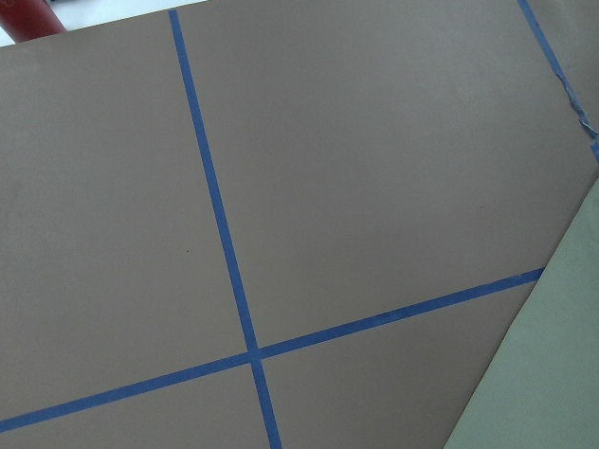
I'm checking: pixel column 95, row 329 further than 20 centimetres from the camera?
yes
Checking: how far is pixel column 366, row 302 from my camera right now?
roughly 42.2 centimetres
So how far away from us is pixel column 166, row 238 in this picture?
roughly 43.6 centimetres
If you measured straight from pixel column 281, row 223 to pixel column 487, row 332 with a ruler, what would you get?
roughly 22.2 centimetres
